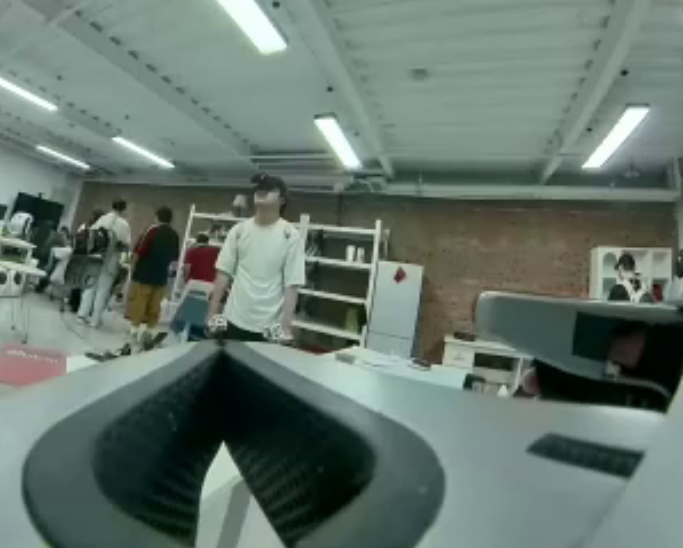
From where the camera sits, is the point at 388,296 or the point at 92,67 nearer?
the point at 92,67

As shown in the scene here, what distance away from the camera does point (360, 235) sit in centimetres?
457.5

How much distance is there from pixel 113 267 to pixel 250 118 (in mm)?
2512

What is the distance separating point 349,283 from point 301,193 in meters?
1.543

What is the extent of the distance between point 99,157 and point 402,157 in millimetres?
4557

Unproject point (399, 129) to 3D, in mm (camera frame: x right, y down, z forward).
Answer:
(725, -1578, 3826)

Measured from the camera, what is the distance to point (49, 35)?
6.252 ft

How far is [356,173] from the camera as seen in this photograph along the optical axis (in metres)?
4.736

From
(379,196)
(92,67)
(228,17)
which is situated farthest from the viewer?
(379,196)

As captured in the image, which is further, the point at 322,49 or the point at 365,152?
the point at 365,152

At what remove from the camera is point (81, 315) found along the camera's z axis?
3.545 meters

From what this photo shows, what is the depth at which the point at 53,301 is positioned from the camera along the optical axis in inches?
151.93

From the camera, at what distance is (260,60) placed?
8.395 ft

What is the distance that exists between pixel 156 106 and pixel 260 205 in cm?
279.0

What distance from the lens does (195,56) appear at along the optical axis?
2465 millimetres

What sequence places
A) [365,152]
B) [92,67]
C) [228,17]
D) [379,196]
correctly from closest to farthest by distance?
[228,17] < [92,67] < [365,152] < [379,196]

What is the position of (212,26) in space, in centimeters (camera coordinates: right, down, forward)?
(-89.5, -188.5, 207.1)

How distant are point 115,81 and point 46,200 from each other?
258.2 centimetres

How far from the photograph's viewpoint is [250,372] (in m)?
0.101

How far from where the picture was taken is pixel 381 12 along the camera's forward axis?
196.4 cm

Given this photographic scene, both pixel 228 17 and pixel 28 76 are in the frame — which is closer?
pixel 228 17

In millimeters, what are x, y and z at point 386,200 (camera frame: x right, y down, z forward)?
(650, -1006, 5000)

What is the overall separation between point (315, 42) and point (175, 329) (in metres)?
2.772
